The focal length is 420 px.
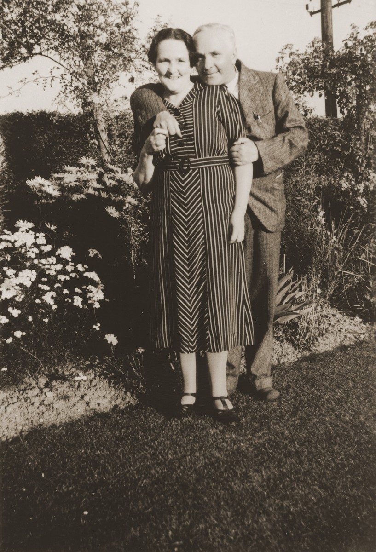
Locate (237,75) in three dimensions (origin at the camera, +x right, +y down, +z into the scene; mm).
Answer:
(289, -1180, 2445)

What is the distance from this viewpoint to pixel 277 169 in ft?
8.00

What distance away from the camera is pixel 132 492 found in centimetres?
212

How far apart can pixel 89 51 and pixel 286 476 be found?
192 inches

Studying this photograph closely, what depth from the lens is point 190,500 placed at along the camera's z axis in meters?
2.04

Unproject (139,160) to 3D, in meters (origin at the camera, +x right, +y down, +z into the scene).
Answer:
(-0.27, -0.64, 2.31)

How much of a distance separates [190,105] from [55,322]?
1.96m

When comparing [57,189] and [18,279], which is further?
[57,189]

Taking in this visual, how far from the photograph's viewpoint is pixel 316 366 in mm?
3369

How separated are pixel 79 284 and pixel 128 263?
45 cm

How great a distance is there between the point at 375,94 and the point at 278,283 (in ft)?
8.97

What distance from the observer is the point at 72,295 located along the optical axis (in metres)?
3.51

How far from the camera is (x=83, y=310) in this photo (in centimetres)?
338

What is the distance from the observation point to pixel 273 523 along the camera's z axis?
189 cm

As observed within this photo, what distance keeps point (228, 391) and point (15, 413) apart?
148cm

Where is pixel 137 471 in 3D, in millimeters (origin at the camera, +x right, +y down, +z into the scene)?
(-274, 1067, 2273)

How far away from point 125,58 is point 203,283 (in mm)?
4060

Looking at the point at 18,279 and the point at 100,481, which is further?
the point at 18,279

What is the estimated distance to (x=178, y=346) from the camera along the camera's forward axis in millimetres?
2393

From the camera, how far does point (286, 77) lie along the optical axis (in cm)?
495

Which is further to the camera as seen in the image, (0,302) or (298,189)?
(298,189)

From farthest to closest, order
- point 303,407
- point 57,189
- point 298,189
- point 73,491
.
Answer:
1. point 298,189
2. point 57,189
3. point 303,407
4. point 73,491

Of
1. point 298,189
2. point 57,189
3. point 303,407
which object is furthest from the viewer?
point 298,189
